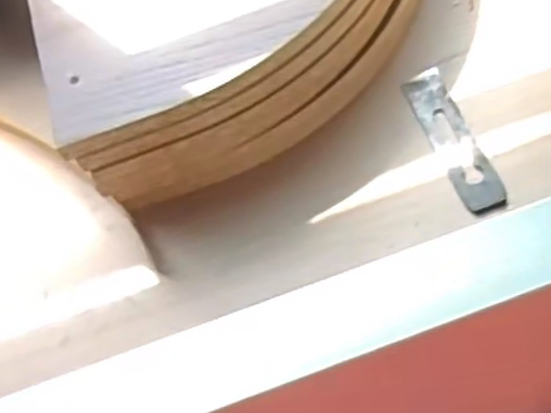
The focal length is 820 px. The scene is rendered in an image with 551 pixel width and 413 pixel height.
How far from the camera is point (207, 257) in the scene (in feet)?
2.45

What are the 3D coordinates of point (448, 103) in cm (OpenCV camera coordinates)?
(16.1, -9.6, 75.3)

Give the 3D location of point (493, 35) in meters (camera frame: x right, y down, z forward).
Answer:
(0.210, -0.166, 0.780)

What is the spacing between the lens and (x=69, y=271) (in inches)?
30.62

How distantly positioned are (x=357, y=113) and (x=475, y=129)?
0.366ft

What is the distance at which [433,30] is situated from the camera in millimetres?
797

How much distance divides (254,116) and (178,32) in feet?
0.32

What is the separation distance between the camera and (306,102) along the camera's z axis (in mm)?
735

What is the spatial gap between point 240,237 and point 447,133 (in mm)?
208

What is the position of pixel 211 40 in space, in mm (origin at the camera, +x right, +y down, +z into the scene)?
(-49, -137, 723)

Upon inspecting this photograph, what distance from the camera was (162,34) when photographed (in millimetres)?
740

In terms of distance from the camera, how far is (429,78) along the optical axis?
0.77 metres

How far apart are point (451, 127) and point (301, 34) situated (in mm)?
157

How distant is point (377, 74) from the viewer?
784mm

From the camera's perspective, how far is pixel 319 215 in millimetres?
726

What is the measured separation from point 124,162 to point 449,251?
1.967 ft

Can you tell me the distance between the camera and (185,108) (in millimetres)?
692

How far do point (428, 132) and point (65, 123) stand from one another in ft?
0.99
